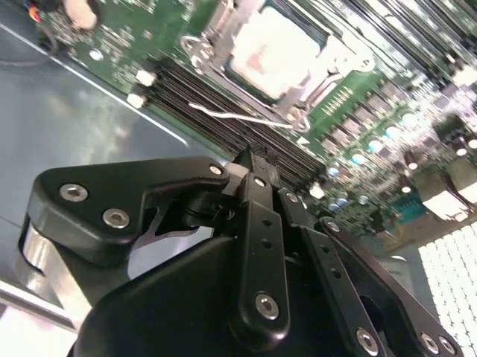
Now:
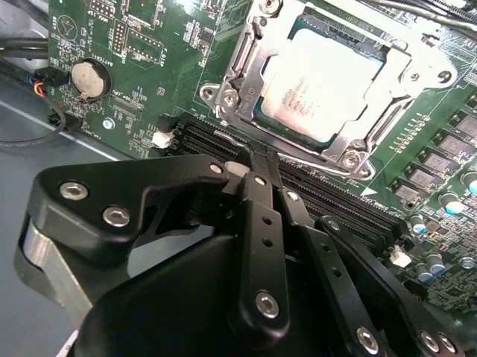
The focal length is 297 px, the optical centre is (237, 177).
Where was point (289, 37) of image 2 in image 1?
[259, 11]
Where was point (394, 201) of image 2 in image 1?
[320, 150]
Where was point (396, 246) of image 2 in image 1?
[314, 182]
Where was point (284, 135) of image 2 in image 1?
[245, 88]
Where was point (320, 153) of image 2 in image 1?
[271, 107]
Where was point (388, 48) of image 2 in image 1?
[329, 35]
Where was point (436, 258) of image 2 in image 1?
[343, 195]
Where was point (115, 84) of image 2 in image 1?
[105, 20]
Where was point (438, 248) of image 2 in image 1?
[345, 187]
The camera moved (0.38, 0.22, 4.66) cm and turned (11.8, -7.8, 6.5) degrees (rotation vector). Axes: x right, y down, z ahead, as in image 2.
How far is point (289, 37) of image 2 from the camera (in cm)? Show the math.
Match in image 1: (259, 11)
Lens distortion: small
Corrected for the turn = (259, 11) rotated by (-11.8, 7.8, -6.5) degrees = (282, 79)
Parallax in y = 79 - 37 = 42 px
Pixels from centre = 79 - 177 = -98 px
Depth = (focal length * move down - pixels from centre * move ahead) / parallax = (297 * 0.22 - (-98) * 4.66) / 42 = (65.34 - (-456.68)) / 42 = 522.02 / 42 = 12.4 cm
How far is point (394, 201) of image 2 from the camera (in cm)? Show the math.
Match in image 1: (320, 150)
Lens distortion: small
Corrected for the turn = (320, 150) rotated by (-11.8, 7.8, -6.5) degrees = (365, 199)
Parallax in x = 365 - 394 = -29 px
Pixels from centre = 365 - 237 = 128 px
Depth = (focal length * move right - pixels from centre * move ahead) / parallax = (297 * 0.38 - 128 * 4.66) / (-29) = (112.86 - 596.48) / (-29) = -483.62 / (-29) = 16.7 cm
